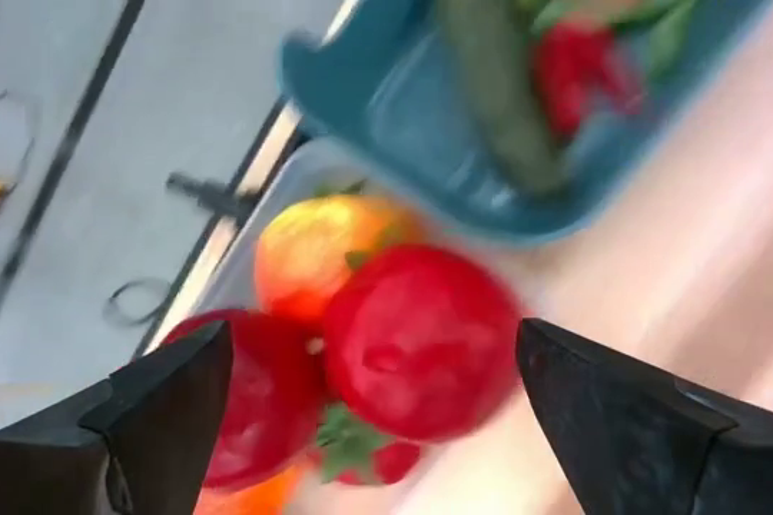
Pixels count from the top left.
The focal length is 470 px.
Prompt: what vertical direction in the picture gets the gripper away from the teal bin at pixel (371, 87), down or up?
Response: down

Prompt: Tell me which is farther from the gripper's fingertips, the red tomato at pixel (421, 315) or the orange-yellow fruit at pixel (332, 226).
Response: orange-yellow fruit

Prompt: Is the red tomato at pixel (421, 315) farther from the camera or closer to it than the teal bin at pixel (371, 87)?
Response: closer

